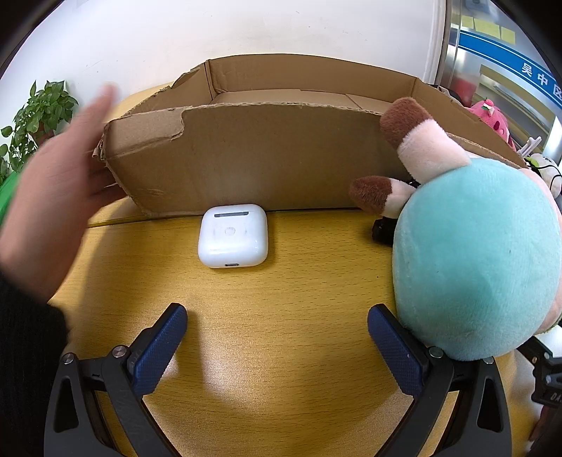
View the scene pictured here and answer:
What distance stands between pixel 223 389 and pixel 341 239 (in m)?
0.12

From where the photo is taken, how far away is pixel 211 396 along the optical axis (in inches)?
3.32

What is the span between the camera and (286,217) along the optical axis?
0.497 feet

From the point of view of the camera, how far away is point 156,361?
0.220 ft

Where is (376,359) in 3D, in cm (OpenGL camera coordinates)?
(5.3, -6.3, -9.4)

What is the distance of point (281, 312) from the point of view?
0.11m

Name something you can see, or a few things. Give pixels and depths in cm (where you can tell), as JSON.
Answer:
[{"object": "yellow table", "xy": [281, 316], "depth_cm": 11.1}, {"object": "plush pig", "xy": [474, 253]}, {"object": "potted plant", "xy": [31, 123]}, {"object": "white earbud case", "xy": [232, 236], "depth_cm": 11.8}, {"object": "open cardboard box", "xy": [253, 154]}]

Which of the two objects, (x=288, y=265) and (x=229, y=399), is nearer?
(x=229, y=399)

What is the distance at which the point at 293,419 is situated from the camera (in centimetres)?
7.8

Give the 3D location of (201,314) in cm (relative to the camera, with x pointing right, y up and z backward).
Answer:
(-4.2, -4.0, -11.0)

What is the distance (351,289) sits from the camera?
0.391 feet

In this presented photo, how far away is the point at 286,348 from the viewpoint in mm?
100

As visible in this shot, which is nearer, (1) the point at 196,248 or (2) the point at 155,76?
(1) the point at 196,248

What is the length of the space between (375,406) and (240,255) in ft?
0.36

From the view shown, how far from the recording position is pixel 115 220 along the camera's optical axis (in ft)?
0.50

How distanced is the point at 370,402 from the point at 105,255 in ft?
0.68

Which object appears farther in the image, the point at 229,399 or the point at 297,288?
the point at 297,288
